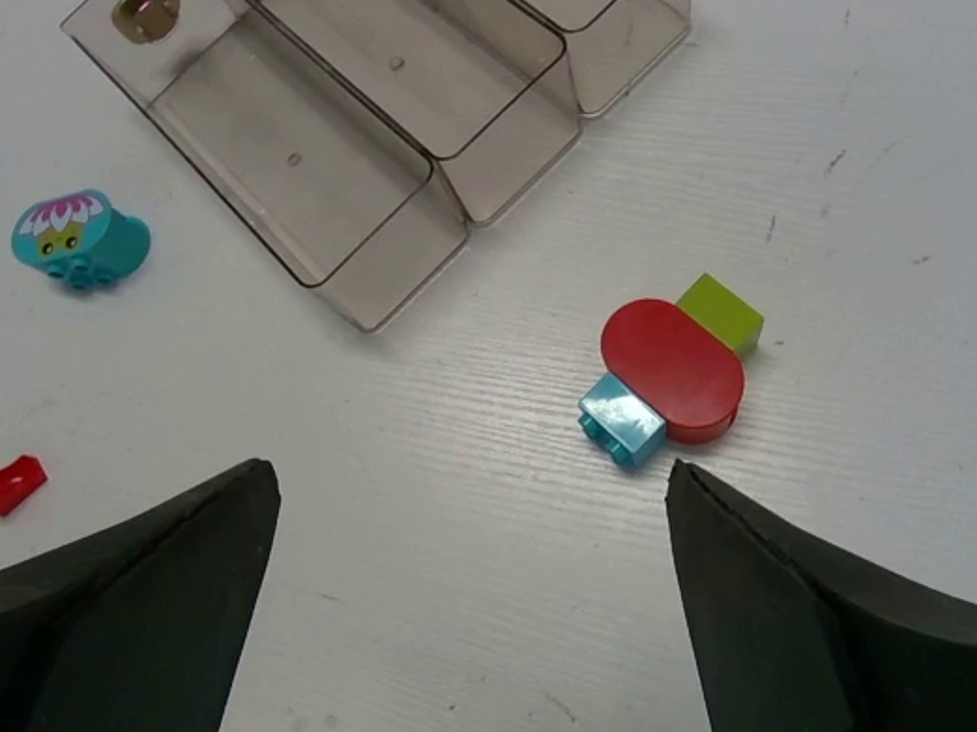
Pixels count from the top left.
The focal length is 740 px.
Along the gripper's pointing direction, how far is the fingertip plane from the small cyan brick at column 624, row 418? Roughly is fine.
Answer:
10 cm
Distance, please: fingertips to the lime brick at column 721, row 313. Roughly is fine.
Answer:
18 cm
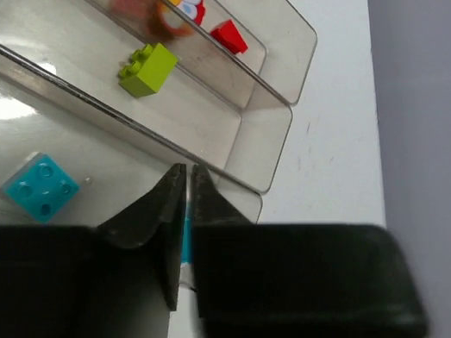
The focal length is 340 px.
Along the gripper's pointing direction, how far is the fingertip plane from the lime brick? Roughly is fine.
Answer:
10 cm
